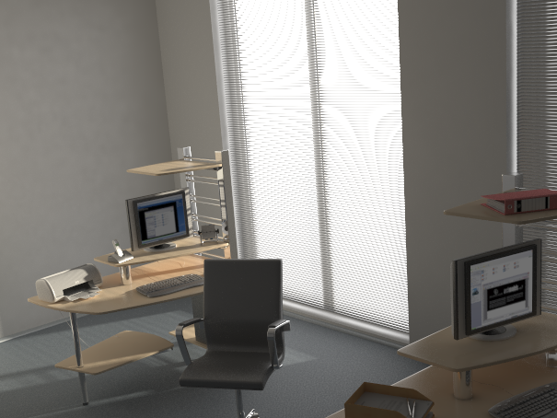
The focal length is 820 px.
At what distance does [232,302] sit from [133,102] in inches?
125

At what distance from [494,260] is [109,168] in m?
4.42

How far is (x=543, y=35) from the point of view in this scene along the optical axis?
16.1 ft

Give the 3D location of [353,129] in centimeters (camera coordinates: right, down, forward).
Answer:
(55, -58, 611)

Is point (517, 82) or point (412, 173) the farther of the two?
point (412, 173)

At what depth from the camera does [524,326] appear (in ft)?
13.1

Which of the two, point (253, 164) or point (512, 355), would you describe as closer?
point (512, 355)

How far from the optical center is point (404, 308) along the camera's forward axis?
6.10 metres

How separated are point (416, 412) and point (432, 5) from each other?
2922 millimetres

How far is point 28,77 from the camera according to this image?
266 inches

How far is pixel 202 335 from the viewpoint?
19.9 ft

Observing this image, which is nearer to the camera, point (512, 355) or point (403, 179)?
point (512, 355)

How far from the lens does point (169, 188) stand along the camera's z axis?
7846 millimetres

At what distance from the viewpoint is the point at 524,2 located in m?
4.95

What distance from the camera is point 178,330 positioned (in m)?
4.60

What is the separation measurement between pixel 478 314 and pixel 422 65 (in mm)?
2211

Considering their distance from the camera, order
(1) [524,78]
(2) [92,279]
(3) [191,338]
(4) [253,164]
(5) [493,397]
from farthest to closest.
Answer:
(4) [253,164], (3) [191,338], (2) [92,279], (1) [524,78], (5) [493,397]

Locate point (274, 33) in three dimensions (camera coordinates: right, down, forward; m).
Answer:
(-0.04, -1.42, 6.71)

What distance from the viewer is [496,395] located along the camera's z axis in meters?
3.64

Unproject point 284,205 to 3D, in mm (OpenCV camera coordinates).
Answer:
(43, -25, 6852)

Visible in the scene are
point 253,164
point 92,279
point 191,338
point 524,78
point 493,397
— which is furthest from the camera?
point 253,164

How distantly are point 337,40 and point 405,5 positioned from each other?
2.37ft

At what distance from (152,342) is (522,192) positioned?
292 cm
